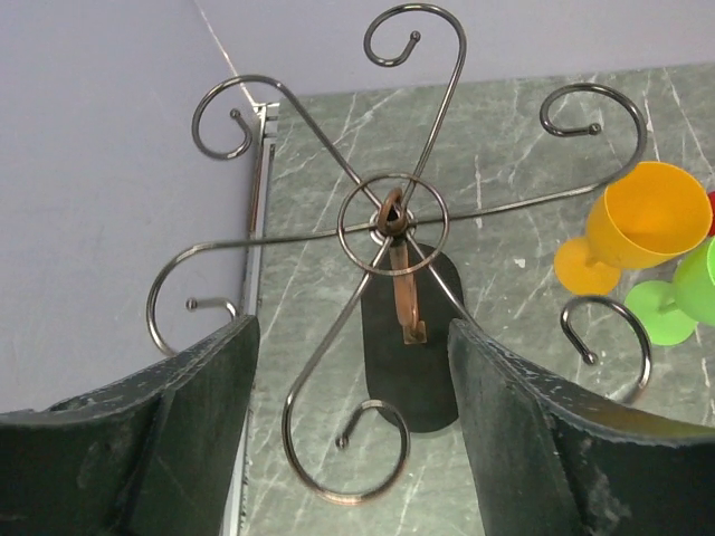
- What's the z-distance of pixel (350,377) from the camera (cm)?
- 51.6 centimetres.
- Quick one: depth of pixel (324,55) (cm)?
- Looks like 57.6 centimetres.
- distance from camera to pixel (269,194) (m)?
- The camera is 0.605 metres from pixel (269,194).
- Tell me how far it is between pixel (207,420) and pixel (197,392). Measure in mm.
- Somewhere around 11 millimetres.
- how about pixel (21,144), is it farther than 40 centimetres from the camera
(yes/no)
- no
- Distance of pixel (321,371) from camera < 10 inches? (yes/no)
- no
